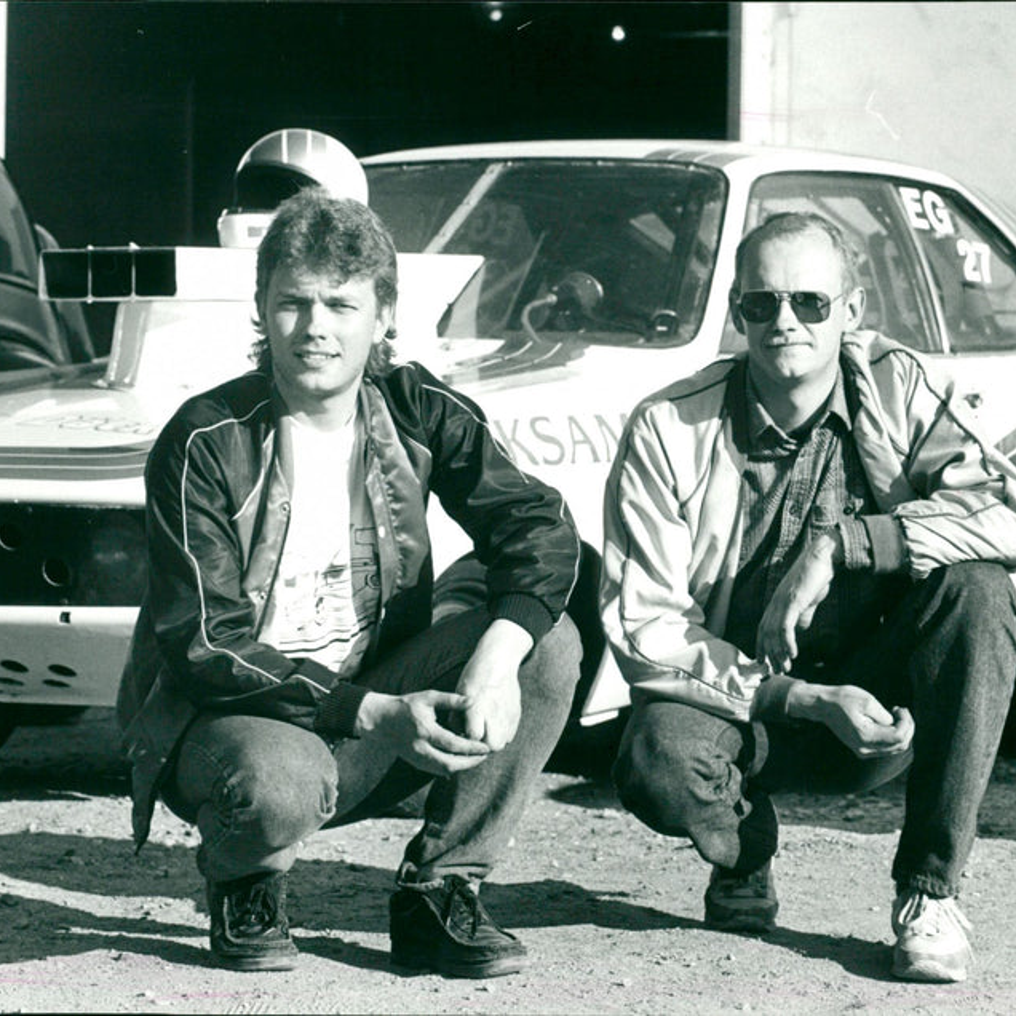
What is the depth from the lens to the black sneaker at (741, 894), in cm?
379.7
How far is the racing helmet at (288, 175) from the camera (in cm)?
475.8
